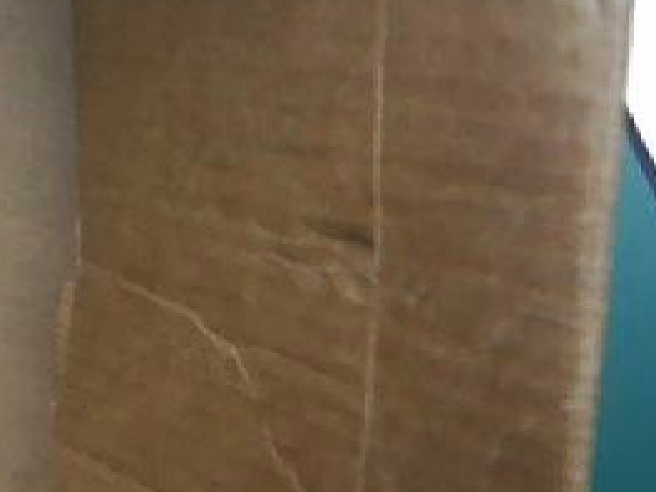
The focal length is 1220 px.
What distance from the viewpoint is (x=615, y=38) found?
0.360 ft

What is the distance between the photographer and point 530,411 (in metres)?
0.118

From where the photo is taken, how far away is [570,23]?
0.113 metres

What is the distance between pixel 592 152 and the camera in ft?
0.366

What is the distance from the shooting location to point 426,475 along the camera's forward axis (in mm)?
129

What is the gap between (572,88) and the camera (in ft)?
0.370

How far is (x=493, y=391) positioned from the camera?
12.1 cm

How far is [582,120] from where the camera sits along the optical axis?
0.112m
